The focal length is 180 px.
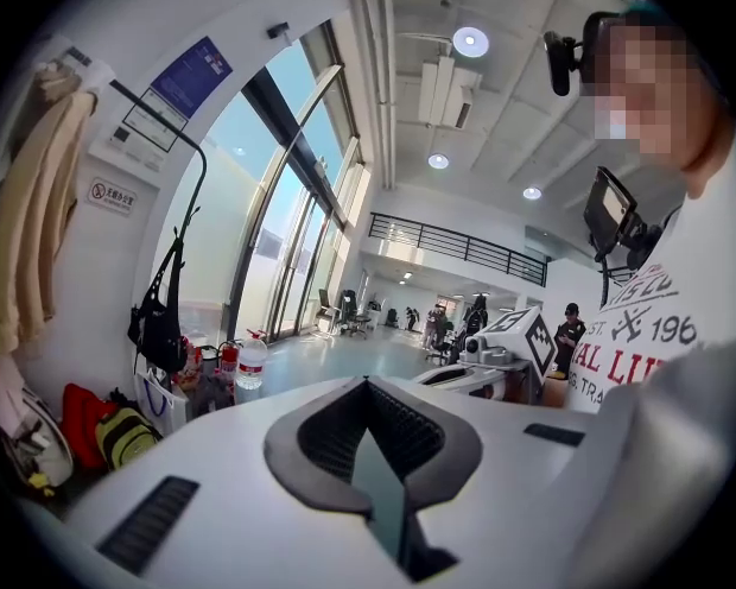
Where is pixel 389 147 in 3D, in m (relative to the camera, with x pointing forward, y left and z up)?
(3.740, -0.569, 3.697)

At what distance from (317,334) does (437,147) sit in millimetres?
6210

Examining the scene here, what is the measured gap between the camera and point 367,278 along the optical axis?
20.916 ft

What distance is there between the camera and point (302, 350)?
8.835 ft

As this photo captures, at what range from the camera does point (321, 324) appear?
4122 mm

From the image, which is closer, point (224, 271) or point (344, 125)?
point (224, 271)

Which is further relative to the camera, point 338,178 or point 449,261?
point 449,261

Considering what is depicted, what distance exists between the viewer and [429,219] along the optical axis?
5177 mm

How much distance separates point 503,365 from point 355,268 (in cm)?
514.5

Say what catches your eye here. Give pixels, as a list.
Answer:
- coat rack [158,116]

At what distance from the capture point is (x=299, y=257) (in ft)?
8.848

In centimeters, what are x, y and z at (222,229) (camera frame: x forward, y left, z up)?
(129.7, 131.4, 58.2)

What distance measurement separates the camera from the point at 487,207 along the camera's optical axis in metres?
4.999

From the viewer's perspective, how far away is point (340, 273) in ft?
13.834

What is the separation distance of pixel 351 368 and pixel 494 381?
2.640 m

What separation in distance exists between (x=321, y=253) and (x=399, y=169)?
13.689 ft

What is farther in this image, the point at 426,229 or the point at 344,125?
the point at 426,229

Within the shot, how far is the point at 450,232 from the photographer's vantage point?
5.088 m
